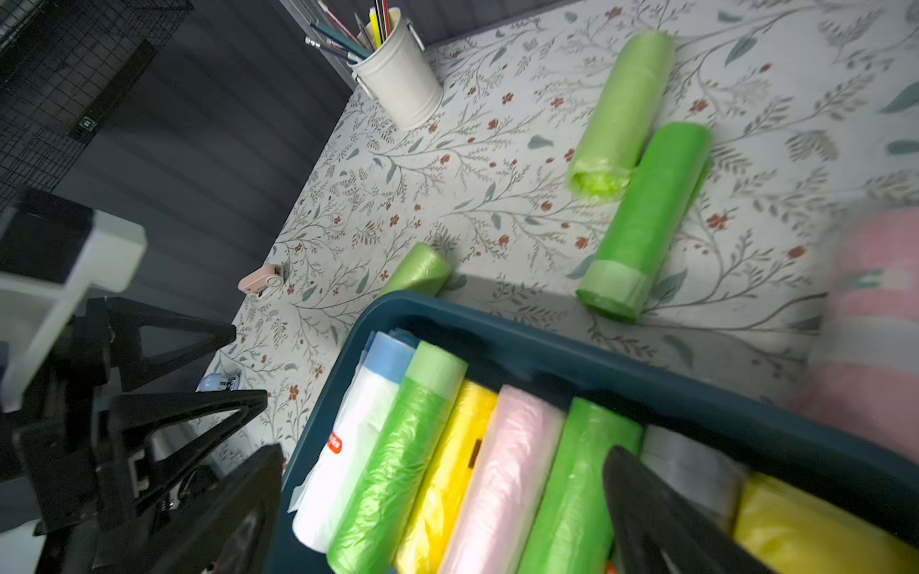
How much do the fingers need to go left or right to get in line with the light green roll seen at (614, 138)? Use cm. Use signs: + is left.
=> -13.7
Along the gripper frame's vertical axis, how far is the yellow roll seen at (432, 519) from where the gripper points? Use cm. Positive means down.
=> 14.9
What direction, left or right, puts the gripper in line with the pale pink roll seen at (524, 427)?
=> right
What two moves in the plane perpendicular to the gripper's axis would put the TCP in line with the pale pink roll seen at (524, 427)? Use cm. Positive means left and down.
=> (-5.1, 8.6)
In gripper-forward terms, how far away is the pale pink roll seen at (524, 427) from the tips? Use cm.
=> 8.7
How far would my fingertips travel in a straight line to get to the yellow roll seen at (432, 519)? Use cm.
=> 16.4
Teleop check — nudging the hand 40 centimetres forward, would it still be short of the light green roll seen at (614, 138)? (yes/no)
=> no
